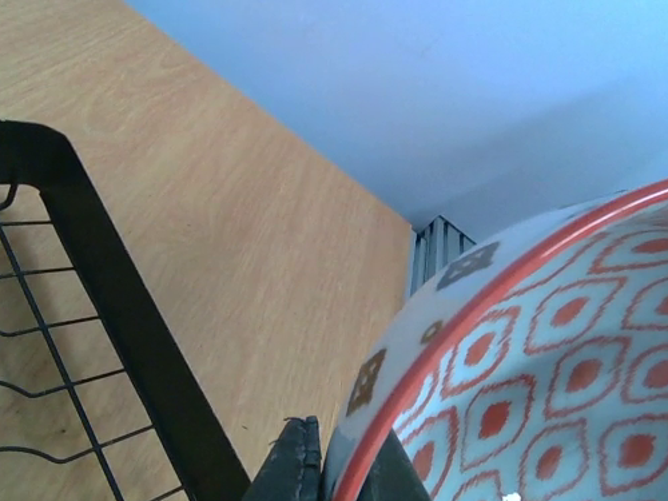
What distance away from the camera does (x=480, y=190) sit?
0.694 metres

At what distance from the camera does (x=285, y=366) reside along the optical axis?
396mm

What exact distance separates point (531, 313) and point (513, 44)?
0.547m

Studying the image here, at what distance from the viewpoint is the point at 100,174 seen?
40.0cm

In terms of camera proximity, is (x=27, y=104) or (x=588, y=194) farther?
(x=588, y=194)

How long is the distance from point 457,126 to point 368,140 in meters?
0.112

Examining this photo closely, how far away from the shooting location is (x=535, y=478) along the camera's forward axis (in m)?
0.123

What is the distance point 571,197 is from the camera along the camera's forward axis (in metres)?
0.680

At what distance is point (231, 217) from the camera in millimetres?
464

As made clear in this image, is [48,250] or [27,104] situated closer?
[48,250]

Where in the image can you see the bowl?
(605, 388)

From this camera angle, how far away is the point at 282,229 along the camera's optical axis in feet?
1.639

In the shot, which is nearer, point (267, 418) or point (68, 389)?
point (68, 389)

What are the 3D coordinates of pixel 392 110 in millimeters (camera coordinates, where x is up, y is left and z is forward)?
(171, -71, 643)

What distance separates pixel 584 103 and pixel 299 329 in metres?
0.430

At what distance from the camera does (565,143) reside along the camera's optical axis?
0.636 m

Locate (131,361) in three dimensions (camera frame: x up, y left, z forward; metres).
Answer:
(-0.061, 0.112, 0.286)

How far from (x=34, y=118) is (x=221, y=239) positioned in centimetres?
16.6
